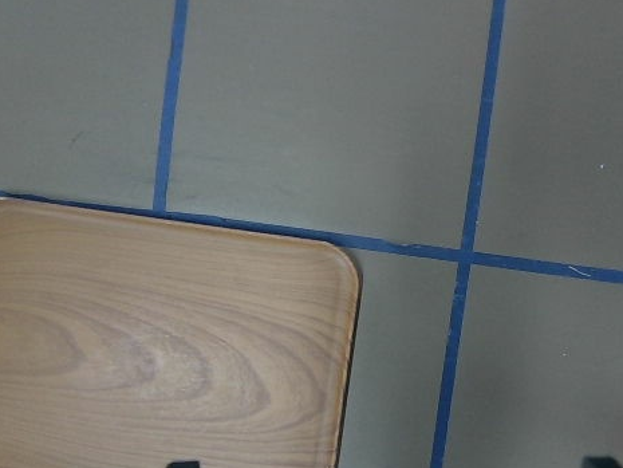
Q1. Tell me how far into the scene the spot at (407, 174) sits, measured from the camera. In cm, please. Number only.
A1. 48.9

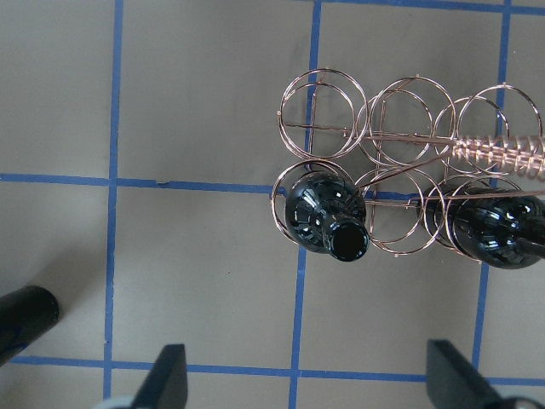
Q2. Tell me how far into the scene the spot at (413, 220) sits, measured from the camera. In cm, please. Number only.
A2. 50.5

